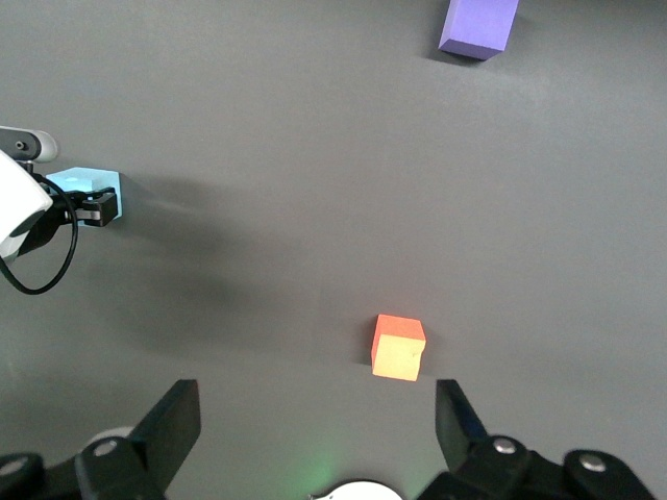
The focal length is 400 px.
point (542, 76) depth from viewpoint:
486 millimeters.
point (325, 235) distance to camera:
552 millimeters.
which nearer point (546, 96) or point (129, 284):
Point (546, 96).
